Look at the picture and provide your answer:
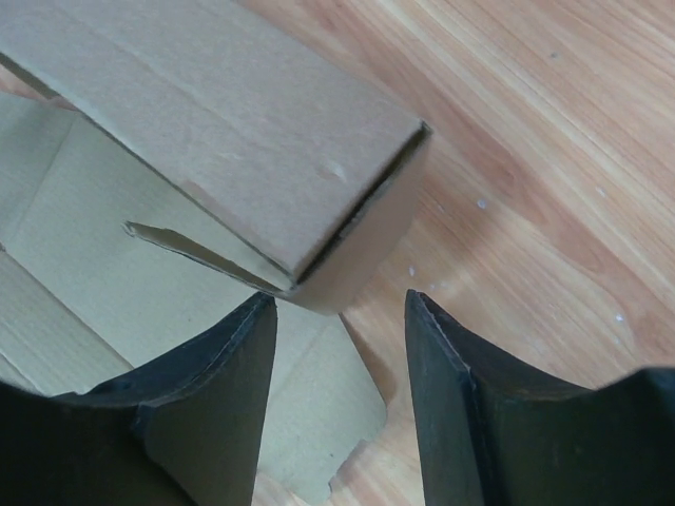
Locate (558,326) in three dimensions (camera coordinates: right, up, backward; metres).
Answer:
(0.089, -0.030, -0.181)

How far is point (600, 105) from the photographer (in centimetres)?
17.5

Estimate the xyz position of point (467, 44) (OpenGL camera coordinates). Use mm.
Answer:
(54, 87, -187)

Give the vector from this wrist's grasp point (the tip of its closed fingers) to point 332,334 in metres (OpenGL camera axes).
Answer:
(0.003, -0.020, -0.056)

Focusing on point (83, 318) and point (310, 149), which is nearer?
point (310, 149)

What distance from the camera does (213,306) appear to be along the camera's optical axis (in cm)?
22.0

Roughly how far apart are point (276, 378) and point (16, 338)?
0.516 feet

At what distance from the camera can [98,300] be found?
238 mm

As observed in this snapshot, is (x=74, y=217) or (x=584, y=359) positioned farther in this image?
(x=74, y=217)

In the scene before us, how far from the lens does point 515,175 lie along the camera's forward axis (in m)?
0.184

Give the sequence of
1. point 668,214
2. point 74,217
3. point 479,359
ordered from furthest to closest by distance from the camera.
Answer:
point 74,217, point 668,214, point 479,359

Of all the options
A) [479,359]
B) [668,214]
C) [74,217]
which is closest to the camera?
[479,359]

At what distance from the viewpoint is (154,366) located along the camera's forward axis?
88 mm

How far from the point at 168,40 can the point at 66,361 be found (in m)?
0.202

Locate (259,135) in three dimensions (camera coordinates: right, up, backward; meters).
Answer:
(-0.018, 0.027, -0.105)

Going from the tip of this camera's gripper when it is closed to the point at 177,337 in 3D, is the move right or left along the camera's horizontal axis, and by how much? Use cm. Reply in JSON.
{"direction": "left", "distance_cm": 7.4}

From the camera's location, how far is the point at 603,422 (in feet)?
0.133

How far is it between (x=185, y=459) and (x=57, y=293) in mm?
219

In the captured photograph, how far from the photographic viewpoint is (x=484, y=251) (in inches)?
7.39

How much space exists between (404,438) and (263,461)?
7.0 centimetres

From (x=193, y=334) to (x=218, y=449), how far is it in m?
0.147

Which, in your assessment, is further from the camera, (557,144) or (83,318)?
(83,318)

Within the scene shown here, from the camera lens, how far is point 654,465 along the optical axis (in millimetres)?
35

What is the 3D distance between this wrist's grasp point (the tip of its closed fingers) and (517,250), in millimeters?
88

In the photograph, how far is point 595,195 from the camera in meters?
0.176

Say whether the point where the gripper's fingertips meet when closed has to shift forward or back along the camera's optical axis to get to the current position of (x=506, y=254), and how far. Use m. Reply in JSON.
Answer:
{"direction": "forward", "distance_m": 0.036}
